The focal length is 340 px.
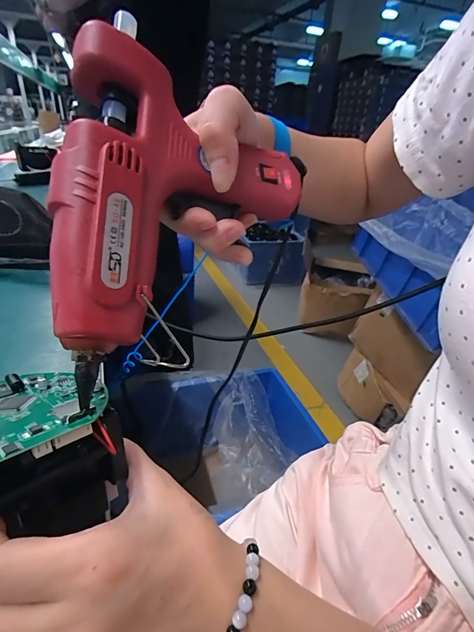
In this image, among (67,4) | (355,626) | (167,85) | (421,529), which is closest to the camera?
(355,626)

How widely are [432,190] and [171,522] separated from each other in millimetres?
274

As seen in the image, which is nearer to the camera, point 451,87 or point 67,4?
point 451,87

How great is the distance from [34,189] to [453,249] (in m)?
1.144

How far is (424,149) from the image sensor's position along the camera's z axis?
245mm

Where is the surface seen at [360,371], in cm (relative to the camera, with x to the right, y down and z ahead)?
(44.9, 20.6, 123.3)

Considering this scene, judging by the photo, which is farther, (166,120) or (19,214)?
(19,214)

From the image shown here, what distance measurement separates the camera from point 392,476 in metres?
0.255

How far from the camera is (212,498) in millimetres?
705

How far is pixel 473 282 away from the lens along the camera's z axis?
0.179 metres

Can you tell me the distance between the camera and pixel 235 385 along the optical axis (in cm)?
98.0

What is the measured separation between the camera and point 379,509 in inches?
9.67

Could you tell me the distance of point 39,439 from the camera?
0.124 metres

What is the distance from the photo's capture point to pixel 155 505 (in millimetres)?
148

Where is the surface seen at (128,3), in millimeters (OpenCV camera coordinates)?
(-243, -696, 784)

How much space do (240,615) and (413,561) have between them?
0.143 m

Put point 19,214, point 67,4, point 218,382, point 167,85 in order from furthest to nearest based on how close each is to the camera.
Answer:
point 218,382, point 67,4, point 19,214, point 167,85

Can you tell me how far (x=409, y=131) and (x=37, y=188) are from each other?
1.087 meters

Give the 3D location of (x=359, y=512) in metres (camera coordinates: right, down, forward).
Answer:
(0.094, 0.151, 0.253)

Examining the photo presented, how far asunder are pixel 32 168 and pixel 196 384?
3.054ft

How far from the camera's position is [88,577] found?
10.7 cm

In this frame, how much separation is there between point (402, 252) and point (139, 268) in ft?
2.882

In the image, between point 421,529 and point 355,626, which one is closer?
point 355,626
